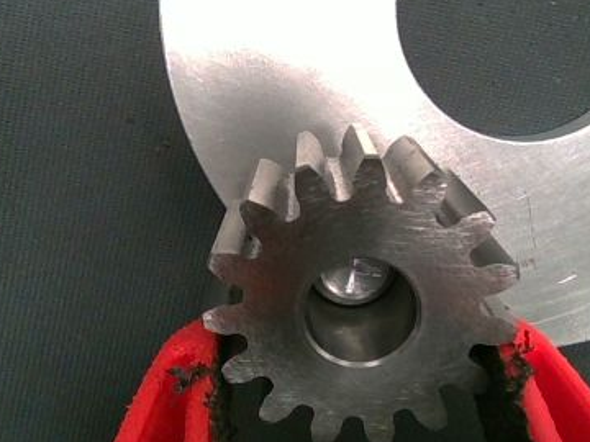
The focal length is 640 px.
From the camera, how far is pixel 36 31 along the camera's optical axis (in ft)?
0.398

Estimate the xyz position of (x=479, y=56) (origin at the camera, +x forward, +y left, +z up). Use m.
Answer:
(0.122, -0.036, 0.032)

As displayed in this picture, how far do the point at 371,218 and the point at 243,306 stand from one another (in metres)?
0.020

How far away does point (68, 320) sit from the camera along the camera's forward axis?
13.8 centimetres

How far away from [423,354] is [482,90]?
0.063 m

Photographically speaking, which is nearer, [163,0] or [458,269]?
[458,269]

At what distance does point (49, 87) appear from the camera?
0.124 meters

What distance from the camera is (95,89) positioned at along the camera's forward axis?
12.4 centimetres

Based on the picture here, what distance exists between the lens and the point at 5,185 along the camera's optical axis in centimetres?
13.0

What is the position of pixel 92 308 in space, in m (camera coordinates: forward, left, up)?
(0.137, 0.043, -0.019)

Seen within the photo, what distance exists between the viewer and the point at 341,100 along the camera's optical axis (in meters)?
0.118

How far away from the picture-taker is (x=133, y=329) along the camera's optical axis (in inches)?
5.44

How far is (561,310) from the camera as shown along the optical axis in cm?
12.9

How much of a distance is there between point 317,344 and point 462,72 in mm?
68

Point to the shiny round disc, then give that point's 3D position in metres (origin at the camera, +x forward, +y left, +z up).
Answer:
(307,25), at (0.114, -0.002, 0.036)

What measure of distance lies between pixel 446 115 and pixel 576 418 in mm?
67

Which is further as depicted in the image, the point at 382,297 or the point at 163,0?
the point at 163,0

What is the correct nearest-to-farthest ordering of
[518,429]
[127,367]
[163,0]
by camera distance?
[518,429]
[163,0]
[127,367]
